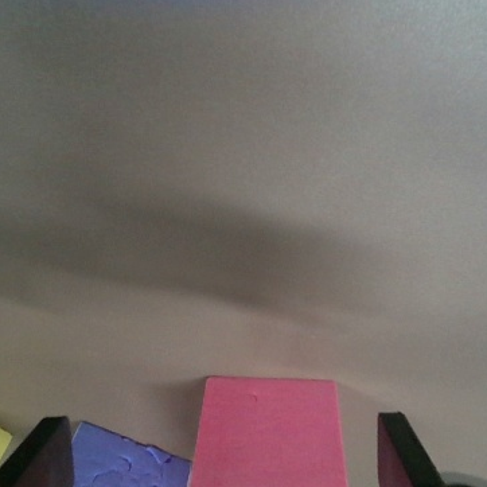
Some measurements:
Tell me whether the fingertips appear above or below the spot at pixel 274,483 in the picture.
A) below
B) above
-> B
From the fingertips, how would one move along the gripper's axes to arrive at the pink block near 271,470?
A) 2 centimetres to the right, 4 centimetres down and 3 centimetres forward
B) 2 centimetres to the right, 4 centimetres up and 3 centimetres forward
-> A
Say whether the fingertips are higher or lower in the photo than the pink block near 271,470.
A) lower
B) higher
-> B
